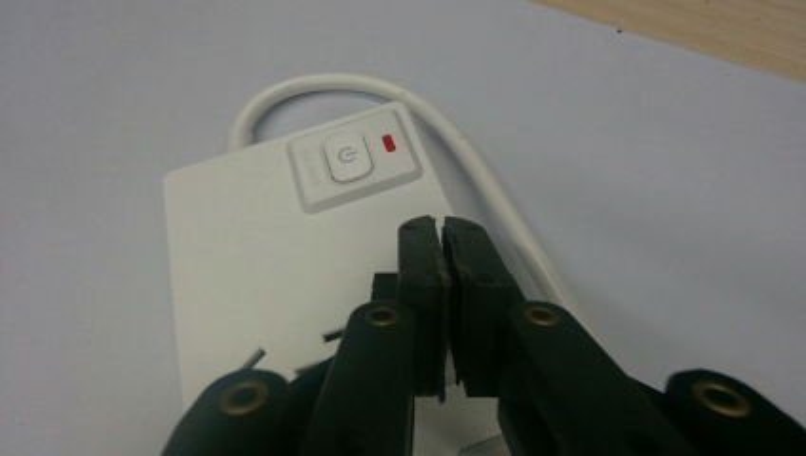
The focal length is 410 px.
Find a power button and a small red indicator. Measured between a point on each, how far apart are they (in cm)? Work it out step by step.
Power button: at (348, 156), depth ≈ 12.9 cm
Small red indicator: at (386, 137), depth ≈ 13.2 cm
Gap across the image ≈ 1.3 cm
Depth gap = 13.2 − 12.9 = 0.3 cm
Total distance = √(gap across the image² + depth gap²) = √(1.3² + 0.3²) = 1.3 cm
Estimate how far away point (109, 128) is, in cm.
17.8
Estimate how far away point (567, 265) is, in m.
0.138
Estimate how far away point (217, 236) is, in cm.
12.4
